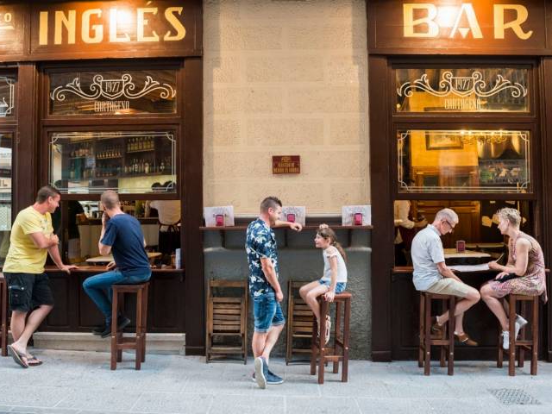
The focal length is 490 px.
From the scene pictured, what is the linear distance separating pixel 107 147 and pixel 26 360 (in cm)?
258

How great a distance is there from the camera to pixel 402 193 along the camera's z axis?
18.9ft

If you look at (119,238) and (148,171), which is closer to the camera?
(119,238)

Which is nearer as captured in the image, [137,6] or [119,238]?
[119,238]

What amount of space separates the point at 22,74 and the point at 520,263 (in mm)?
6135

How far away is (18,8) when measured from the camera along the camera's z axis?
6049 mm

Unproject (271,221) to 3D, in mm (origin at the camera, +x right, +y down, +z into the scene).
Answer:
(-46, 138, 4715)

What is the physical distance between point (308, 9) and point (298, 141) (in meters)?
1.57

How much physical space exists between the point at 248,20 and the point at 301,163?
1824 millimetres

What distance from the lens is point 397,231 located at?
5924 mm

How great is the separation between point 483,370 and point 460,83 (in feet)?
10.9

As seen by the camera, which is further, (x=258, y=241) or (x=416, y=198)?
(x=416, y=198)

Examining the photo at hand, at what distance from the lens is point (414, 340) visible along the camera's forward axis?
5.64 metres

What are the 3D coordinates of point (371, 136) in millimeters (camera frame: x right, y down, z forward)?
(1115, -822, 5701)

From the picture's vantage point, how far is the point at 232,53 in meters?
5.80

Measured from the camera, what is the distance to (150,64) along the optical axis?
5.99 metres

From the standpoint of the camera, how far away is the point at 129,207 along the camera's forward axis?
6239mm

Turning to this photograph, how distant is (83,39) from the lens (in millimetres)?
5953

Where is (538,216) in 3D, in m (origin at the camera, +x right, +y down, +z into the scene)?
(3.09, 0.11, 5.74)

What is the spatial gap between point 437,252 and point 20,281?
4417 millimetres

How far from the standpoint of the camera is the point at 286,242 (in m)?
5.68
